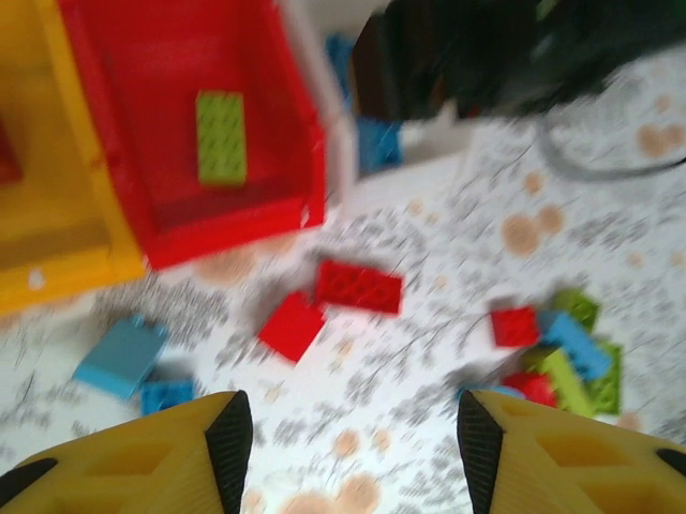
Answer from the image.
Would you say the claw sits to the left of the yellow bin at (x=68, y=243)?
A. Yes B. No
B.
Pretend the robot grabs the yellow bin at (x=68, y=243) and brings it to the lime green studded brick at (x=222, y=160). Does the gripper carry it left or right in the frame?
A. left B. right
B.
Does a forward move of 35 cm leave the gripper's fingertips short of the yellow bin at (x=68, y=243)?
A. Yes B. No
B.
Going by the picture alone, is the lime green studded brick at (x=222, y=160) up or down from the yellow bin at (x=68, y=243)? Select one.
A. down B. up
B.
